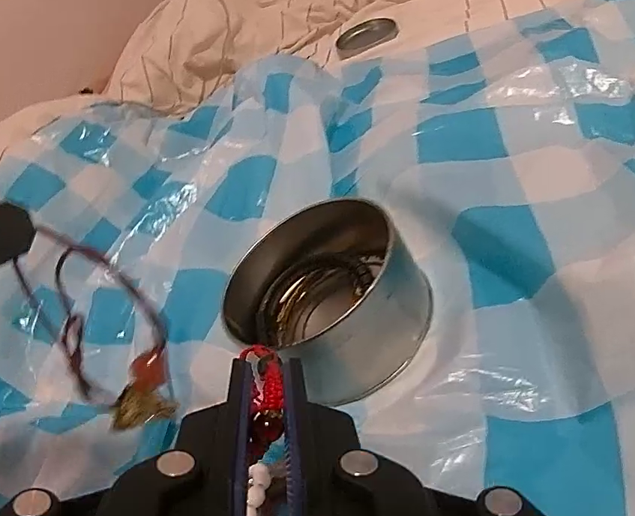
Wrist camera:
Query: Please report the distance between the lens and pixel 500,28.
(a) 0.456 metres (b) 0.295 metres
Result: a
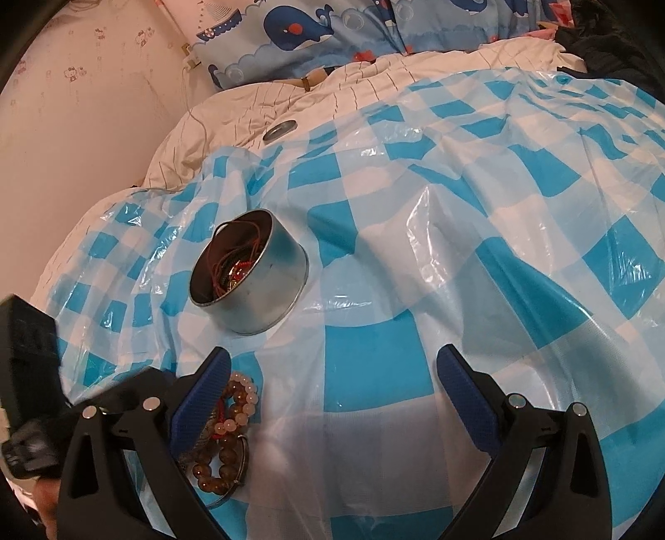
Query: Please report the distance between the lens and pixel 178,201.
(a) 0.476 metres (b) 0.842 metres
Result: a
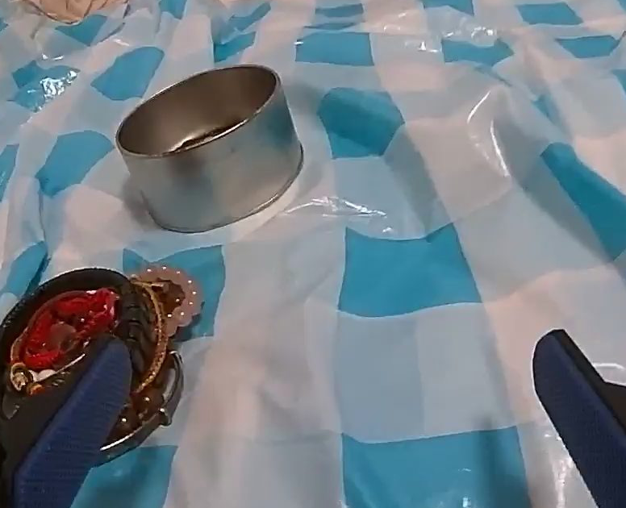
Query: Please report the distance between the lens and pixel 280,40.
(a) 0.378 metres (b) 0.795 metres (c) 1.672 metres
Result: a
